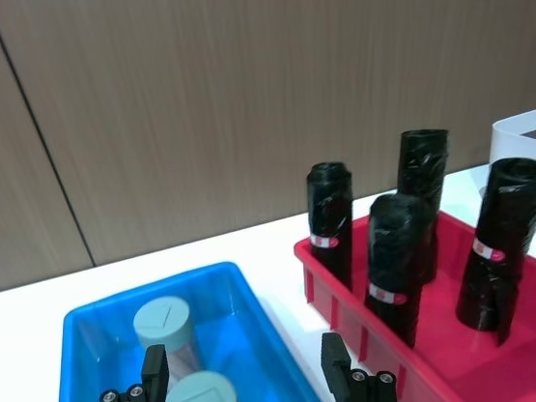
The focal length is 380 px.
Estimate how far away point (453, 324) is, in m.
0.381
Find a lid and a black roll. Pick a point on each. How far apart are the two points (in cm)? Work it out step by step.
Lid: at (161, 323), depth ≈ 32.1 cm
Black roll: at (328, 179), depth ≈ 34.5 cm
Offset across the image ≈ 19.2 cm
Depth offset = 34.5 − 32.1 = 2.4 cm
Distance = √(offset across the image² + depth offset²) = √(19.2² + 2.4²) = 19.3 cm
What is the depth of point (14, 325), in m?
0.482
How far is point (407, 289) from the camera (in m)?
0.289
